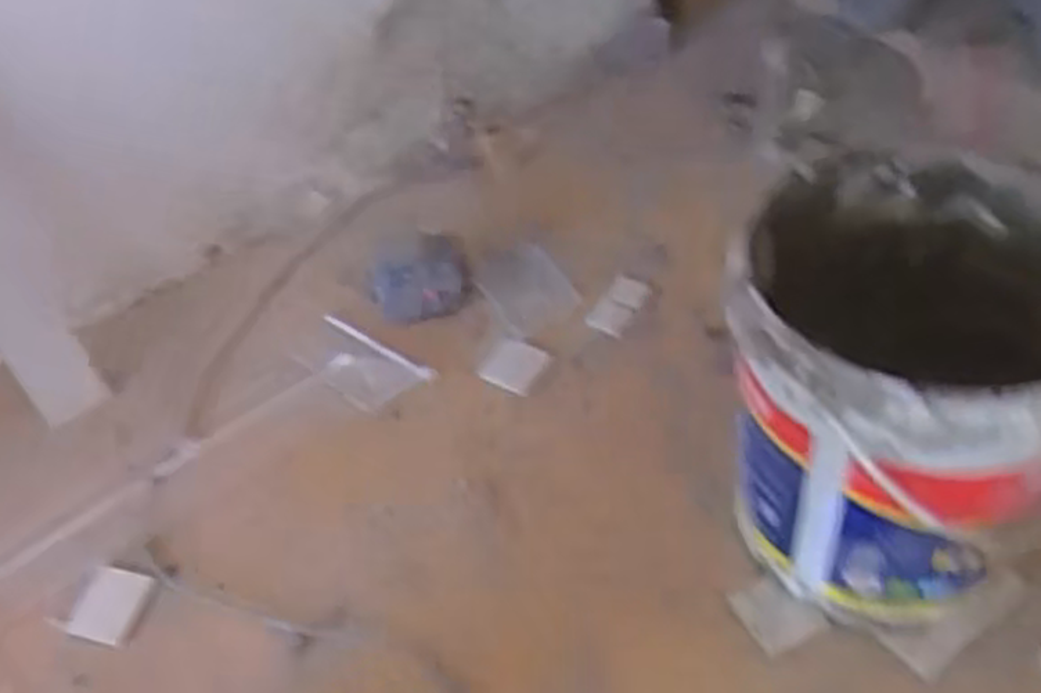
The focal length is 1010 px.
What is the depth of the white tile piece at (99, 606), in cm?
115.9
